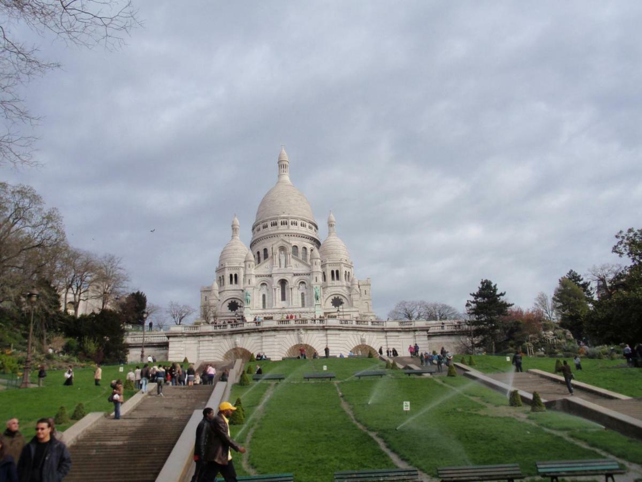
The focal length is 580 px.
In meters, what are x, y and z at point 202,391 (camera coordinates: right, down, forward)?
(-5.26, 6.66, 25.69)

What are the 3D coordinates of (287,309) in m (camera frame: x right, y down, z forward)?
(-4.51, 9.27, 78.12)

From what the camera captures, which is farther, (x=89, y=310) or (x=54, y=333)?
(x=89, y=310)

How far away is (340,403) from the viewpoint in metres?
22.3

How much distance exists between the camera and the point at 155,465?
15.3m

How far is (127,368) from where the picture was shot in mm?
36156

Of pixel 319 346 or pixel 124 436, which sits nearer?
pixel 124 436

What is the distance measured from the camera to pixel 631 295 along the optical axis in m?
31.5

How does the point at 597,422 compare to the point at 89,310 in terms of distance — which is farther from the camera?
the point at 89,310

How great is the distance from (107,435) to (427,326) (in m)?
38.2

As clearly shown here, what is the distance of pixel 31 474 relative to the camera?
793 centimetres

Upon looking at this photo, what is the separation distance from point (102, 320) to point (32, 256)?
1133 cm

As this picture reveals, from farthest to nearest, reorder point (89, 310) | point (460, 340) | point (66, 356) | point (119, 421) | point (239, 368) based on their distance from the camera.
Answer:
point (89, 310)
point (460, 340)
point (66, 356)
point (239, 368)
point (119, 421)

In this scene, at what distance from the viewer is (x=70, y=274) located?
54062mm

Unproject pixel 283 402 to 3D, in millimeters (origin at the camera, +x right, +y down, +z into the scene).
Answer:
(-1446, 6271, 22516)

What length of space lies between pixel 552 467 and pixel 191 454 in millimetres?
8677

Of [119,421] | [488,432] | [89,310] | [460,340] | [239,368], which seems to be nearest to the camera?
[488,432]

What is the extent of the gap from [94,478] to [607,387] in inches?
776

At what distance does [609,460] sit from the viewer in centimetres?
1112

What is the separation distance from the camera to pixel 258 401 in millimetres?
23172

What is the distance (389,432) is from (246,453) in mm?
4106

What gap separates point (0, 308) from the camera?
1683 inches

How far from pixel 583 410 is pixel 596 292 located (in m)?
60.4
